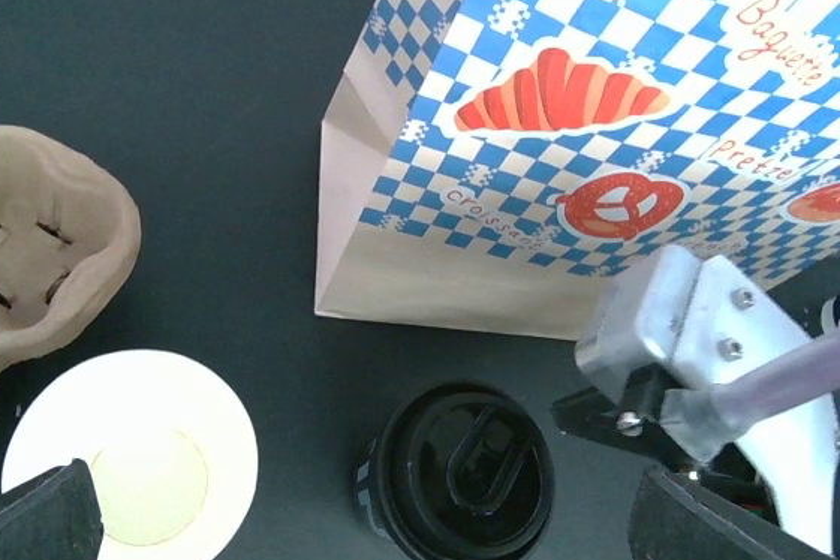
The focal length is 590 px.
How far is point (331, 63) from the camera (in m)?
0.455
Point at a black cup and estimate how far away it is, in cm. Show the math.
Position in the image: (455, 481)
Endpoints: (387, 426), (540, 534)
Size in the image = √((540 − 387)² + (534 − 426)²) = 187 px
True size ≈ 8.1 cm
Distance from the camera = focal length × true size / size in the image = 590 × 8.1 / 187 = 25.6 cm
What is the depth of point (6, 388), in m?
0.310
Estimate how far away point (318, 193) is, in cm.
41.0
